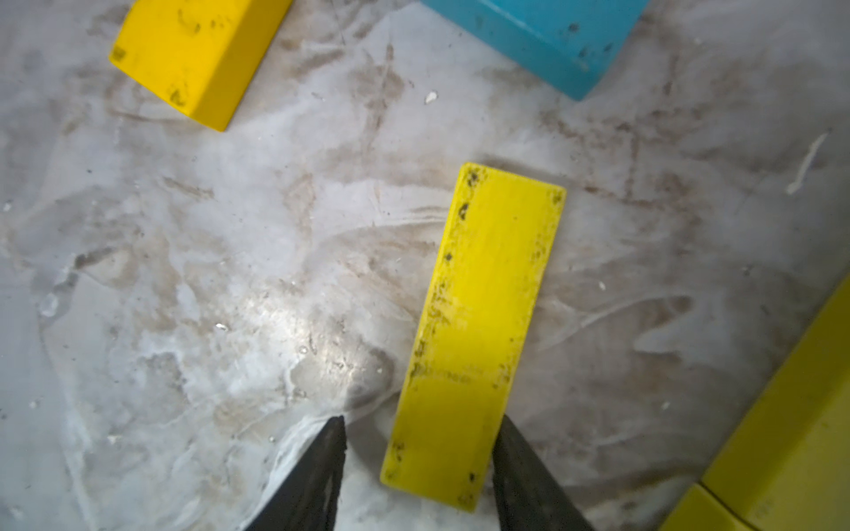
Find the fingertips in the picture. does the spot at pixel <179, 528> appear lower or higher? lower
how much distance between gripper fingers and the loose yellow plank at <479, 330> approx 0.039 m
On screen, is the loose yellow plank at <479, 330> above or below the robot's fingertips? above
